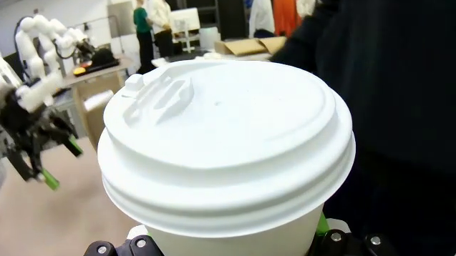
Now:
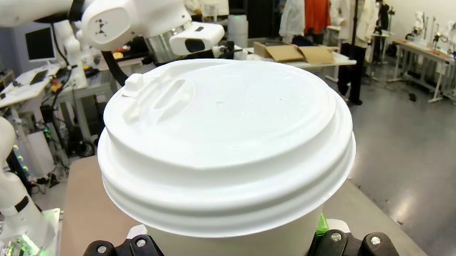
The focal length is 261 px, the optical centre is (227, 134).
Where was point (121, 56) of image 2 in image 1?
[83, 70]
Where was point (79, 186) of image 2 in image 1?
[11, 184]
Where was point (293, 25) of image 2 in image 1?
[262, 28]
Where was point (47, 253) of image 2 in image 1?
out of view
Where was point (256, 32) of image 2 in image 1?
hidden
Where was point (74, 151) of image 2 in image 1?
hidden
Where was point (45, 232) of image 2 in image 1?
out of view
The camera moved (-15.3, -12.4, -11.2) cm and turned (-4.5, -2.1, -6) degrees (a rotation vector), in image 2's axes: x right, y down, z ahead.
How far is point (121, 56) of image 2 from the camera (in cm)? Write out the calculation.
Same point in image 1: (83, 70)
Lens distortion: too large to triangulate
Depth ≈ 183.0 cm
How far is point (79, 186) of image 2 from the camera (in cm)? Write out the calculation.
Same point in image 1: (11, 184)
Lens distortion: too large to triangulate
Depth ≈ 68.1 cm
